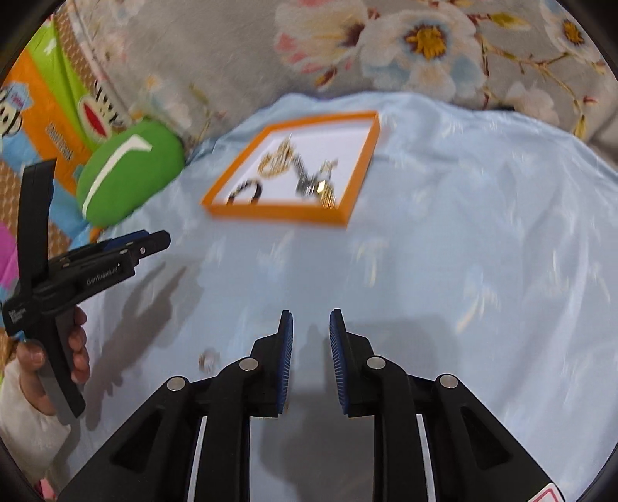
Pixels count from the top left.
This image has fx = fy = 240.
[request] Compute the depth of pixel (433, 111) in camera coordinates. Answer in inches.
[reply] About 10.4 in from the camera.
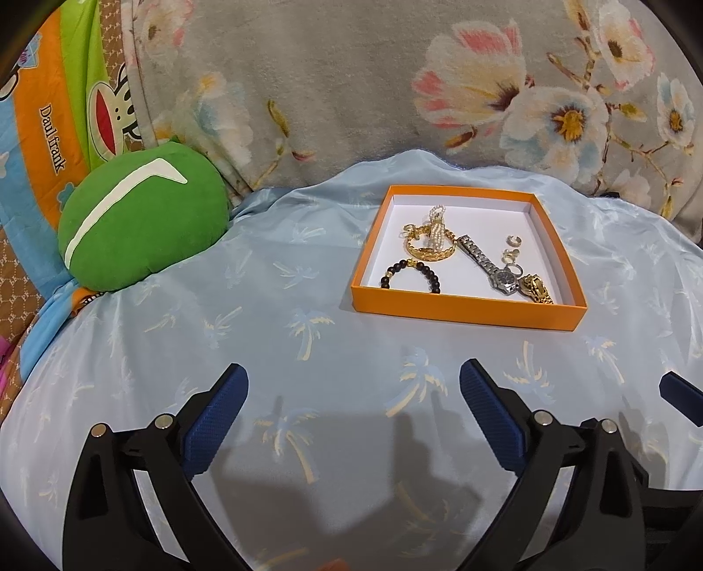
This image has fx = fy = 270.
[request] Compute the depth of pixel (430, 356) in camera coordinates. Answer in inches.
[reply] About 7.3 in from the camera.
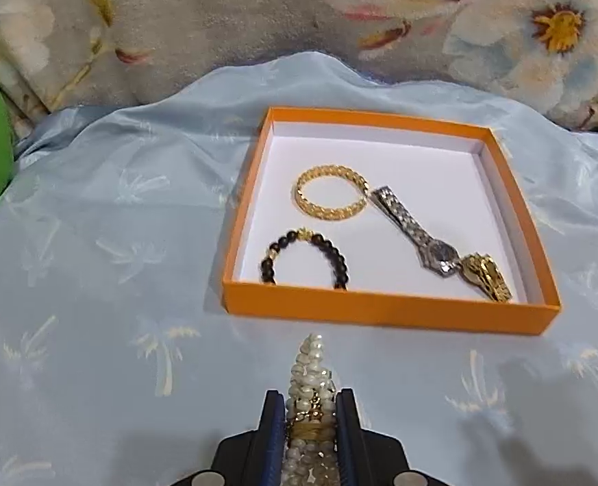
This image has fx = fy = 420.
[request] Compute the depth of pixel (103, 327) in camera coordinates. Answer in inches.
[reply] About 9.0 in from the camera.
